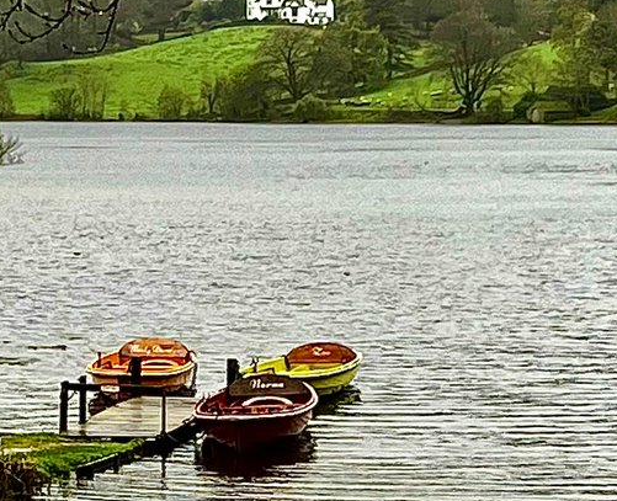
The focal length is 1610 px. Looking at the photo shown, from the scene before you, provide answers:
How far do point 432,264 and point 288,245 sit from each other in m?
7.64

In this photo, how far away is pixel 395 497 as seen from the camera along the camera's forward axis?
18.8 meters

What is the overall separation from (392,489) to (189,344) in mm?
14185

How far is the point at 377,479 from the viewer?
20.0 metres

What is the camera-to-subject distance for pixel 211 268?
47.9m

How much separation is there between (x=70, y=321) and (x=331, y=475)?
673 inches

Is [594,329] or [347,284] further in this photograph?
[347,284]

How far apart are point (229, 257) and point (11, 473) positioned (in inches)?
1331

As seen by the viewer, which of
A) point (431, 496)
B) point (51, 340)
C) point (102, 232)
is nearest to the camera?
point (431, 496)

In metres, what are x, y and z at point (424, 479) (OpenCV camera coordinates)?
(1.40, 2.80, 19.97)

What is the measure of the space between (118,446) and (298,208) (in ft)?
164

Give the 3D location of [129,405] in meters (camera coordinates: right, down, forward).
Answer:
(-2.71, 2.35, 24.32)

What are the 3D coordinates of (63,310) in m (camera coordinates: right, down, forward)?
(-5.88, 1.46, 38.37)

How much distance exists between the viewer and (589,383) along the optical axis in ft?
92.4

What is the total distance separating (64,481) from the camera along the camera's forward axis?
18.6 m

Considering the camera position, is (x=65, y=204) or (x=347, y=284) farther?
(x=65, y=204)

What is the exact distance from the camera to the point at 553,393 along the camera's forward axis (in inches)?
1075

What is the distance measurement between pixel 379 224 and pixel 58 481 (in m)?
44.4

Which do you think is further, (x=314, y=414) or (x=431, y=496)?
(x=314, y=414)

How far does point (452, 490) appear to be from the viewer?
1923 centimetres

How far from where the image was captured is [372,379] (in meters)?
28.8

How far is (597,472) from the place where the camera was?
20.4 metres

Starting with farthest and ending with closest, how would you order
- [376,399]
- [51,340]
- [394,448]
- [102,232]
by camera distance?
[102,232], [51,340], [376,399], [394,448]
